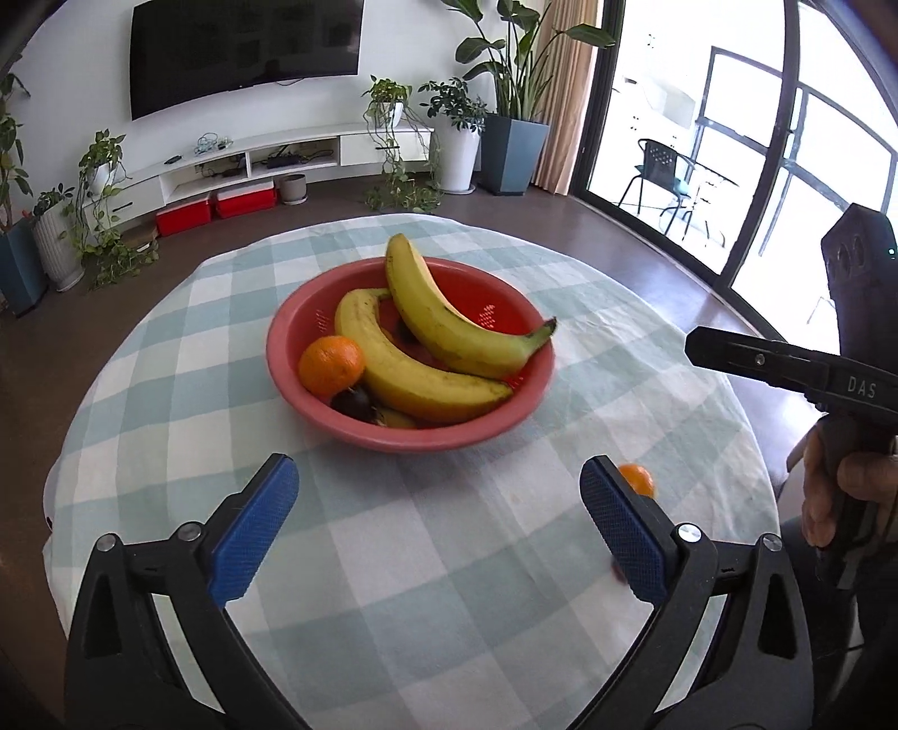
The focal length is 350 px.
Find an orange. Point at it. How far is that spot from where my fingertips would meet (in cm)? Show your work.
Where the fingertips would meet: pixel (437, 450), depth ≈ 13.1 cm
Orange: pixel (331, 363), depth ≈ 18.1 cm
Forward = object depth − fingertip depth = 18.1 − 13.1 = 5.0 cm
Right of the fingertips ≈ -5.7 cm
Down from the fingertips ≈ -3.3 cm
Distance = √(forward² + right² + down²) = √(5.0² + (-5.7)² + (-3.3)²) = 8.3 cm
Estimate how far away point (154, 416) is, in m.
0.21
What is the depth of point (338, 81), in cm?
145.8
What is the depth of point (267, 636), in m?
0.13
